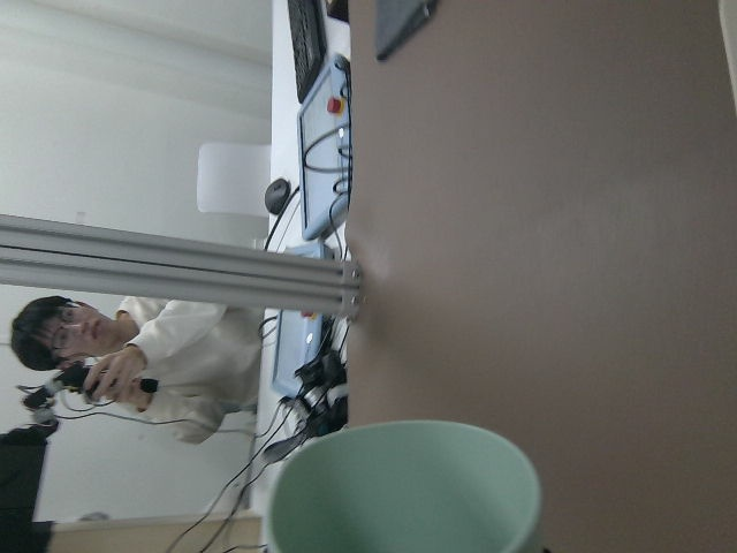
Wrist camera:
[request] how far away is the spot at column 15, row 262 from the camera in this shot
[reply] That's 0.541 meters.
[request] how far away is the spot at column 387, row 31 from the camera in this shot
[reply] That's 0.639 meters.
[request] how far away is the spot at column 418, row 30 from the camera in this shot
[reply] That's 0.595 meters.
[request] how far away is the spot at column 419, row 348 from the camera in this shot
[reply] That's 0.527 meters.
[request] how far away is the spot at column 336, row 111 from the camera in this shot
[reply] That's 0.908 meters.
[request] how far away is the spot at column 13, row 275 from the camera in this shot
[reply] That's 0.542 meters.
